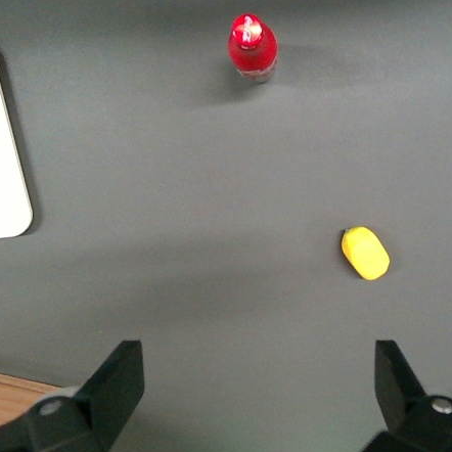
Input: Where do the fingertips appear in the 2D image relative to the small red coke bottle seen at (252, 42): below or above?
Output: below
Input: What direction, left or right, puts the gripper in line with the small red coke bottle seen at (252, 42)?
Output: left
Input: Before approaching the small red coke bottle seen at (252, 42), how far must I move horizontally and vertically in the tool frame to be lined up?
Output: left 16 mm, up 181 mm
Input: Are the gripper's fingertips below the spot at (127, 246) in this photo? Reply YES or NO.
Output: YES
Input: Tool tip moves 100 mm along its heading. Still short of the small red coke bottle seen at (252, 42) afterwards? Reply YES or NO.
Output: YES
